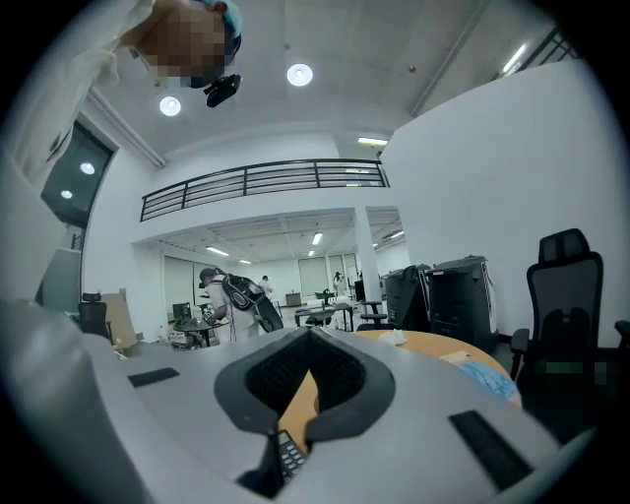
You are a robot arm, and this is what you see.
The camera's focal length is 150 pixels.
**farther from camera: pixel 183,306 or pixel 258,161?**
Pixel 183,306

**farther from camera: pixel 433,340 or pixel 315,210?**
Pixel 315,210

**farther from camera: pixel 309,139 or pixel 240,221?**
Pixel 309,139

**Tell me how far into the scene pixel 308,164 sits, measured from the camera. In cm, please.**
Approximately 294 centimeters

**What's the as-the-crow-flies distance from pixel 309,139 to pixel 240,221 (cm)?**
Approximately 272 centimeters

**Can you measure pixel 308,164 to pixel 258,161 (cm)?**
Approximately 115 centimeters

**Pixel 183,306 and pixel 315,210: distance (cm)?**
Approximately 451 centimeters

